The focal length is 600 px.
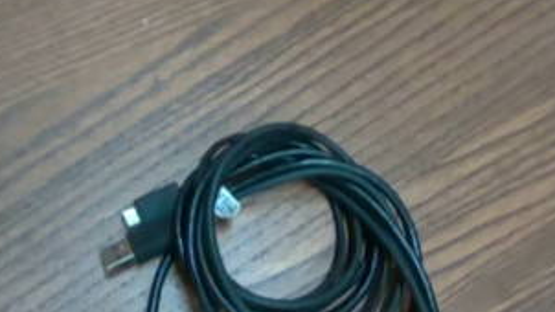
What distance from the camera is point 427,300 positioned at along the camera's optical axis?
0.249 m

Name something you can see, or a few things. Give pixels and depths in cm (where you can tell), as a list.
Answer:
- cables (385, 235)
- USB plug (133, 235): 24.8 cm

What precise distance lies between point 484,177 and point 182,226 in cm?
15.4

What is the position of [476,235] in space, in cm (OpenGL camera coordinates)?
(9.5, -3.8, -28.7)

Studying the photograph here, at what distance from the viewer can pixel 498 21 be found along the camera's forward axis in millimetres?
341

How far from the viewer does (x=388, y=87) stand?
31.0cm

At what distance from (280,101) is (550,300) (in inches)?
6.22

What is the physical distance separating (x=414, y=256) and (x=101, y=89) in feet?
0.528

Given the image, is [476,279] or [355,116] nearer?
[476,279]

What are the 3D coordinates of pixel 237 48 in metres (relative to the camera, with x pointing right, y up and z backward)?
(-0.020, 0.054, -0.302)

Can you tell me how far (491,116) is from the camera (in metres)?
0.315

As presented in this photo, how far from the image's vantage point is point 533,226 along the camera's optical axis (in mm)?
294

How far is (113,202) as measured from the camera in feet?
0.851

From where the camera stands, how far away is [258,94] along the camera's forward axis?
0.964 ft

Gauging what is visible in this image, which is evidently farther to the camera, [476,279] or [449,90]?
[449,90]

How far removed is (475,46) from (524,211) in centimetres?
9.5

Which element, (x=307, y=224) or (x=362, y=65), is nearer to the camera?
(x=307, y=224)

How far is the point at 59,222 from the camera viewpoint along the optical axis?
0.824 ft
